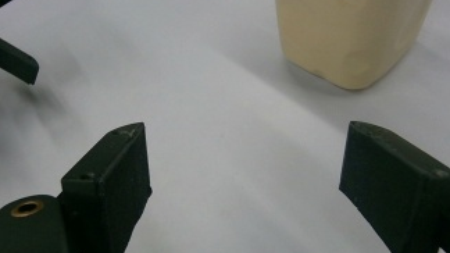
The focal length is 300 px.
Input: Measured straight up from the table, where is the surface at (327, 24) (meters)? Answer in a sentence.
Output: It's 0.057 m up.
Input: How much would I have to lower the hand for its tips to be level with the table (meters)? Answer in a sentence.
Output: The tips are 0.085 m up.
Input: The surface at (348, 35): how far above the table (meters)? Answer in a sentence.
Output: It's 0.054 m up.
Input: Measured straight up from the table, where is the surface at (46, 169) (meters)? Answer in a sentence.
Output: Its height is 0.000 m.
